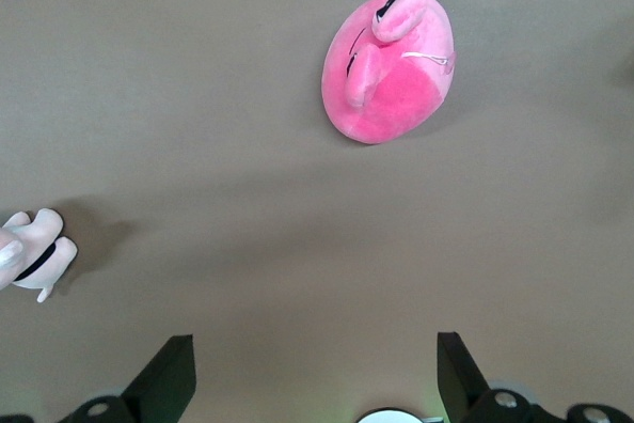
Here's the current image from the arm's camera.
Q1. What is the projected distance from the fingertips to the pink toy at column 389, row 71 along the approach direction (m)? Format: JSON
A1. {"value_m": 0.297}

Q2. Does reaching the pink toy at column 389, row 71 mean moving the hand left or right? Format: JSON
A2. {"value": "right"}

